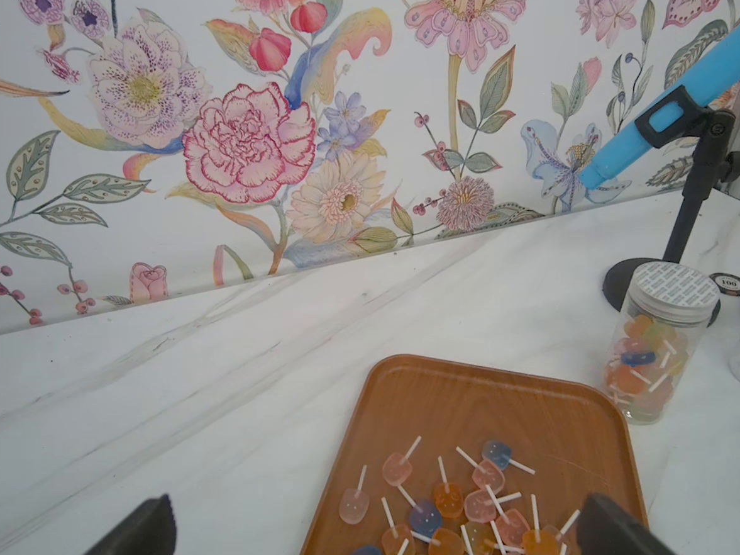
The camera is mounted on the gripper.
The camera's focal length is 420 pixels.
[INFO] sideways alignment to the small jar at (670,301): 20.5 centimetres right
[INFO] the wooden tray at (456,404) depth along approach from fingertips: 23.2 centimetres
[INFO] the wooden tray at (456,404) left or right of hand: Right
[INFO] depth of the small jar at (670,301): 29.5 centimetres
